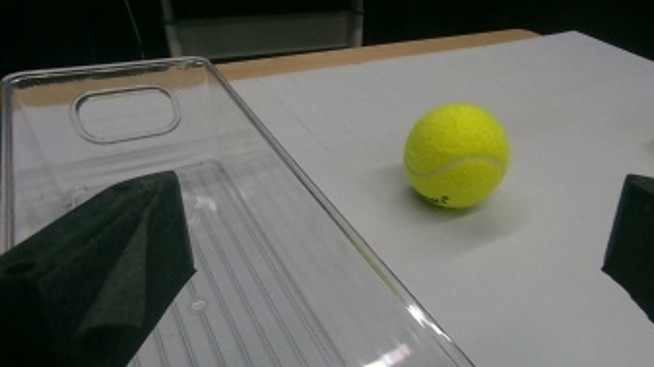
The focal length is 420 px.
Tell me the width of the tennis ball at <457, 148> in the real world.
(A) 6.4cm
(B) 3.7cm
(C) 11.2cm
(D) 19.4cm
-> A
Estimate depth: the tennis ball at <457, 148>.
(A) 4.8cm
(B) 14.2cm
(C) 8.3cm
(D) 24.4cm
-> D
Range to the tray at <297, 354>?
(A) 6.8cm
(B) 18.8cm
(C) 11.3cm
(D) 4.1cm
-> B
